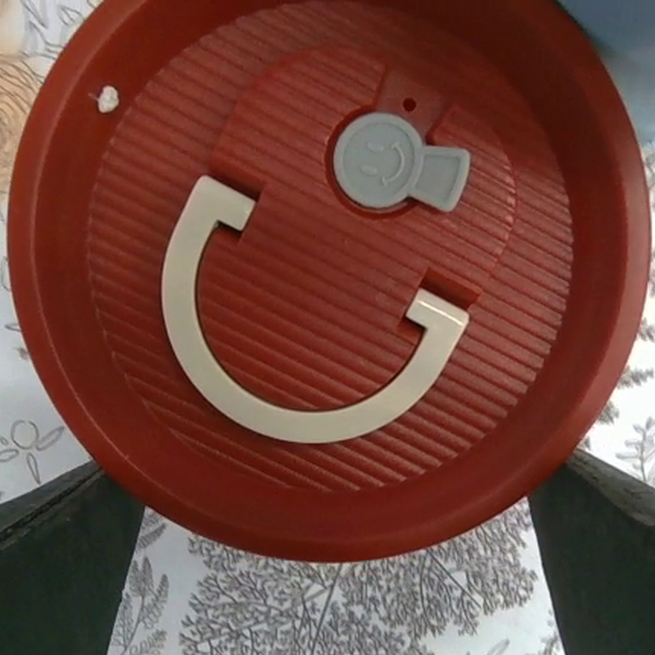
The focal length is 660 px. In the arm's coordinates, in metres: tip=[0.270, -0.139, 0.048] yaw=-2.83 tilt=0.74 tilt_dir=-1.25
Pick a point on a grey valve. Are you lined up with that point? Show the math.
Grey valve: at (398, 160)
Where the gripper would land if it went straight down: (342, 454)
Error right in the image ≈ 0.010 m
Error up in the image ≈ 0.059 m
Image right, in the arm's axes = (cos(yaw), sin(yaw)) = (cos(-2.83), sin(-2.83)) = (-0.952, -0.307)
Image up, in the arm's axes = (-sin(yaw), cos(yaw)) = (0.307, -0.952)
Move = error right × image right + error up × image up = 0.010 × (-0.952, -0.307) + 0.059 × (0.307, -0.952) = (0.009, -0.059) m
Goal = tip + move = (0.270, -0.139) + (0.009, -0.059) = (0.279, -0.198) m
Distance to move = √(0.009² + (-0.059)²) = 0.060 m
Lined up (within 0.02 m)? 0.060 ≥ 0.02, so no
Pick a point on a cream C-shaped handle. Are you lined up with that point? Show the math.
Cream C-shaped handle: at (294, 425)
Where the gripper would land if it went straight down: (342, 454)
Error right in the image ≈ -0.007 m
Error up in the image ≈ 0.014 m
Image right, in the arm's axes = (cos(yaw), sin(yaw)) = (cos(-2.83), sin(-2.83)) = (-0.952, -0.307)
Image up, in the arm's axes = (-sin(yaw), cos(yaw)) = (0.307, -0.952)
Move = error right × image right + error up × image up = -0.007 × (-0.952, -0.307) + 0.014 × (0.307, -0.952) = (0.011, -0.011) m
Goal = tip + move = (0.270, -0.139) + (0.011, -0.011) = (0.281, -0.150) m
Distance to move = √(0.011² + (-0.011)²) = 0.016 m
Lined up (within 0.02 m)? 0.016 < 0.02, so yes
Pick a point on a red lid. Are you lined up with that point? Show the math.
Red lid: at (313, 274)
Where the gripper would land if it went straight down: (342, 454)
Error right in the image ≈ -0.004 m
Error up in the image ≈ 0.039 m
Image right, in the arm's axes = (cos(yaw), sin(yaw)) = (cos(-2.83), sin(-2.83)) = (-0.952, -0.307)
Image up, in the arm's axes = (-sin(yaw), cos(yaw)) = (0.307, -0.952)
Move = error right × image right + error up × image up = -0.004 × (-0.952, -0.307) + 0.039 × (0.307, -0.952) = (0.016, -0.036) m
Goal = tip + move = (0.270, -0.139) + (0.016, -0.036) = (0.286, -0.175) m
Distance to move = √(0.016² + (-0.036)²) = 0.039 m
Lined up (within 0.02 m)? 0.039 ≥ 0.02, so no
